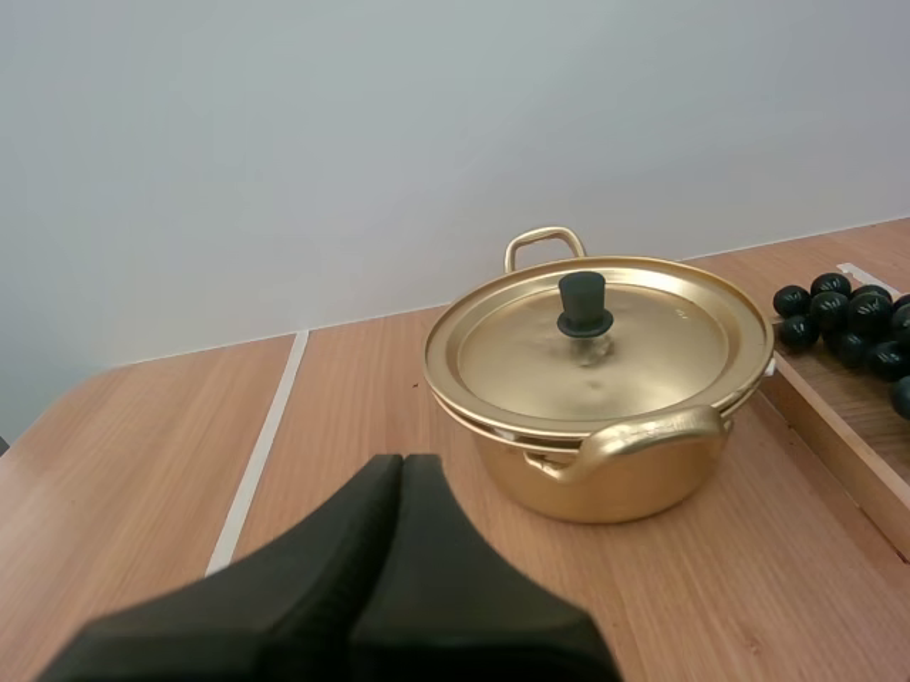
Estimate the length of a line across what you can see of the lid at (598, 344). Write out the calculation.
Physical size ≈ 16.7 cm
Edge pixels: (426, 377), (760, 313)
Apparent size = √((760 − 426)² + (377 − 313)²) = 340 px
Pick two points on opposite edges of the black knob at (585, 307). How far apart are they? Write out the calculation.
Physical size ≈ 3.2 cm
Edge pixels: (585, 272), (585, 337)
Apparent size = 337 − 272 = 65 px
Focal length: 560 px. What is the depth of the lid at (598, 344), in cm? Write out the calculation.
Depth = focal length × physical size / apparent size = 560 × 16.7 / 340 = 27.5 cm
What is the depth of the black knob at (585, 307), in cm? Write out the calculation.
Depth = focal length × physical size / apparent size = 560 × 3.2 / 65 = 27.6 cm
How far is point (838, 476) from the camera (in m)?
0.263
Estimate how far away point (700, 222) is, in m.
0.472
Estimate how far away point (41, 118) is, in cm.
40.1
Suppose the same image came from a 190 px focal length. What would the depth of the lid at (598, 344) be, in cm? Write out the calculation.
Depth = focal length × physical size / apparent size = 190 × 16.7 / 340 = 9.3 cm
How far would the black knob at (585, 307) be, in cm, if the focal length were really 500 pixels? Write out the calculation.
Depth = focal length × physical size / apparent size = 500 × 3.2 / 65 = 24.6 cm
